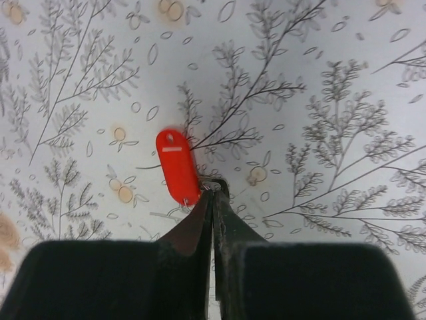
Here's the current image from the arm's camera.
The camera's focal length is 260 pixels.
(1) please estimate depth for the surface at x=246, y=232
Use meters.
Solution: 0.086 meters
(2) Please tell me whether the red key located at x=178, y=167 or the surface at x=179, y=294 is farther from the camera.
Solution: the red key located at x=178, y=167
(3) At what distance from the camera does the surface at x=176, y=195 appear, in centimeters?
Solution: 15.8 centimeters
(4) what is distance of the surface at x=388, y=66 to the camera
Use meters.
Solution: 0.109 meters
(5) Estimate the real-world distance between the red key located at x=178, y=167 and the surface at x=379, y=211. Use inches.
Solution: 4.2 inches
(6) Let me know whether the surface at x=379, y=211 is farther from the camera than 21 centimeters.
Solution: nope
